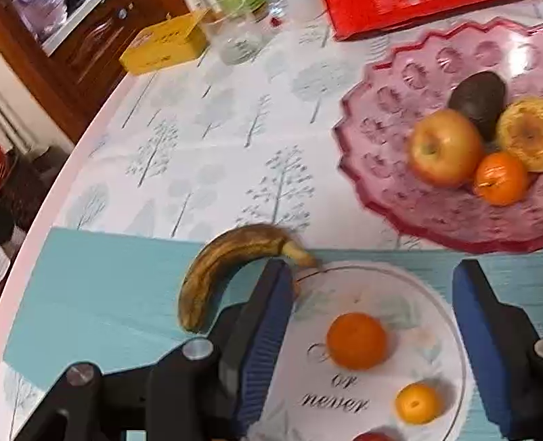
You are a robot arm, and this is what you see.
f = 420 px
Question: Say whether the small yellow-orange fruit at (418, 403) is located less than 43 centimeters from the camera that shot this. Answer yes or no.
Answer: Yes.

Question: Work out how far the avocado at (479, 99) is from the camera's viewpoint. Use cm.
Answer: Around 32.4 centimeters.

Question: Is the brown banana at (225, 268) at a shallower depth than the yellow fruit at (537, 134)? Answer yes or no.
Answer: No.

Question: Distance from camera: which is greater, the small orange at (501, 178) or point (328, 159)?
Answer: Point (328, 159).

Question: depth of the apple at (443, 147)
Use cm.
Answer: Around 29.8 centimeters.

Question: camera to point (352, 255) distance pls
Use cm.
Answer: Around 36.1 centimeters.

